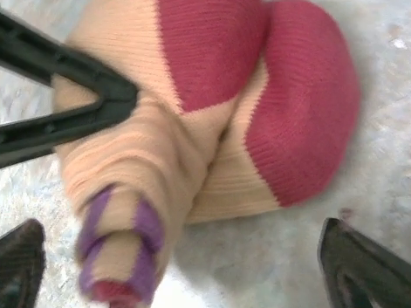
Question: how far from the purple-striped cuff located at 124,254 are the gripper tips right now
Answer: 1.7 centimeters

